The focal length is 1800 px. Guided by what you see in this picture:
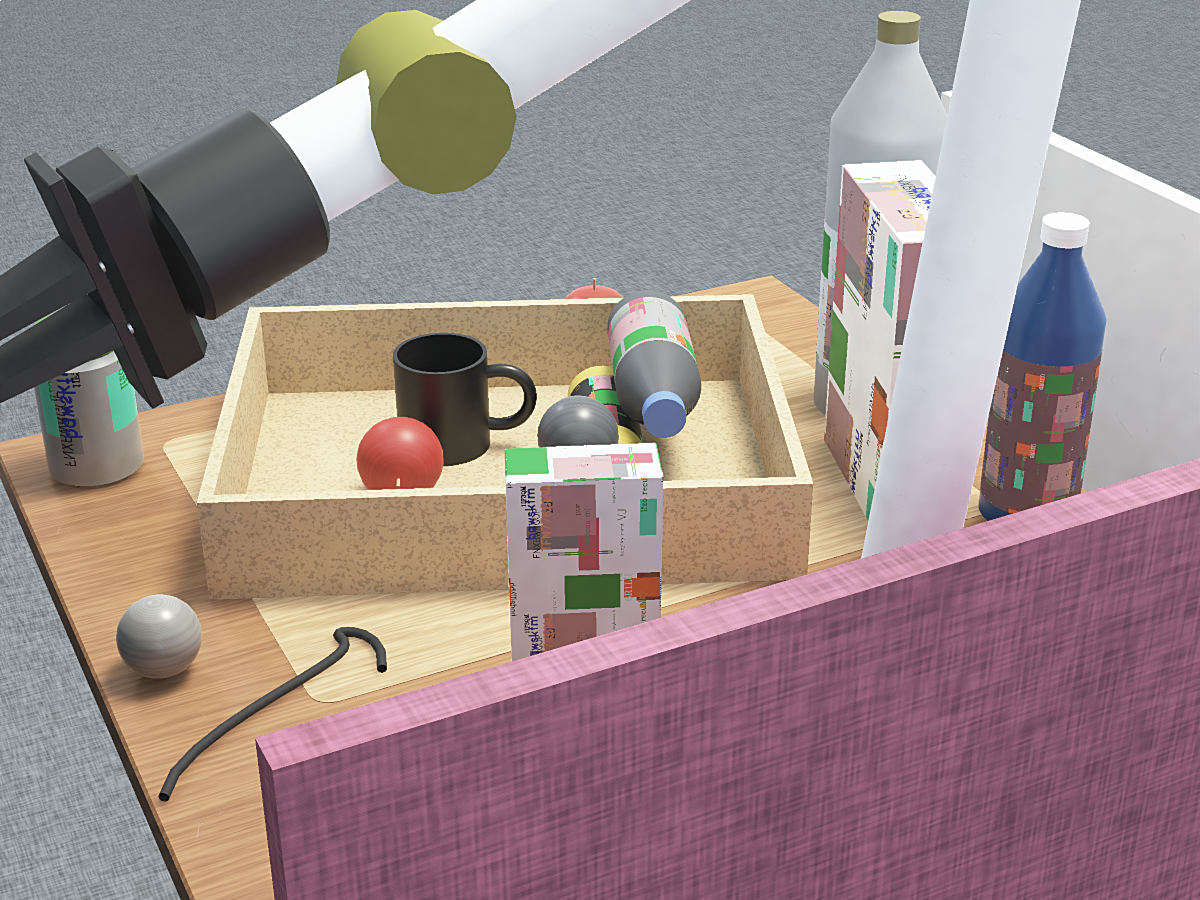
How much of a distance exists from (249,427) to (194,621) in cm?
25.8

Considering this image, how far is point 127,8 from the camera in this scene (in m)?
5.294

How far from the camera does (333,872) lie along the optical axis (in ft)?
2.123

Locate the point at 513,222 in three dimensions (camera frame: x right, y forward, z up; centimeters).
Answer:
(-18.5, 383.3, 48.6)

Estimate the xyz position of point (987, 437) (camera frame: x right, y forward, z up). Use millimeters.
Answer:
(272, 1262, 9)

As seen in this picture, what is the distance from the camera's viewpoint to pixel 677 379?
4.157 ft

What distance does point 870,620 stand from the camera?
2.358 ft

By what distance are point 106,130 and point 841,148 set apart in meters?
3.384

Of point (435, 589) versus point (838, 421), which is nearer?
point (435, 589)

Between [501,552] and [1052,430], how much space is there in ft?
1.255

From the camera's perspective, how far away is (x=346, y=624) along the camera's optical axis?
1.167m

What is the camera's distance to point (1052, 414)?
3.979ft

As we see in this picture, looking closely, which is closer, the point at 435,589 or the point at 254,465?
the point at 435,589

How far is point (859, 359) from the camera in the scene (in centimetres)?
126.6

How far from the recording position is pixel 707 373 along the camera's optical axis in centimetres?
145.9

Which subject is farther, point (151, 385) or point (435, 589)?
point (435, 589)

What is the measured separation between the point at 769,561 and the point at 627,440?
0.144 meters
